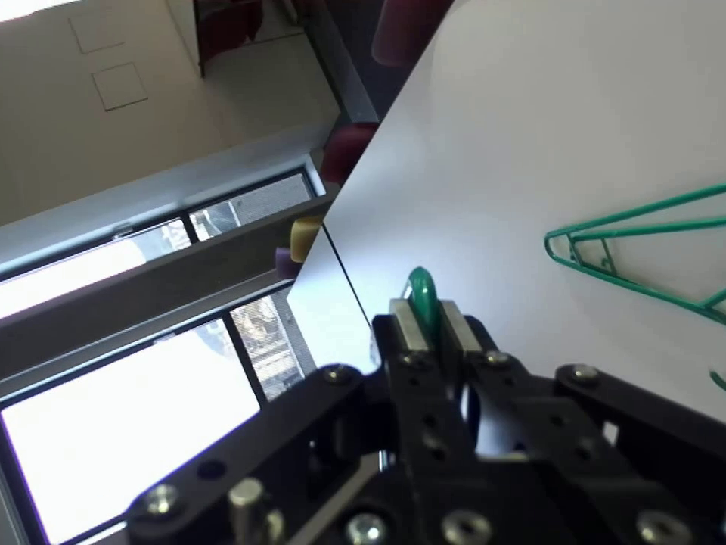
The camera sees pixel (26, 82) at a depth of 111.2 inches.
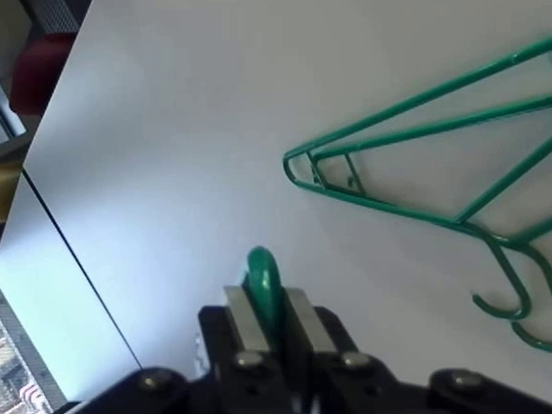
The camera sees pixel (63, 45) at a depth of 45.8 inches.
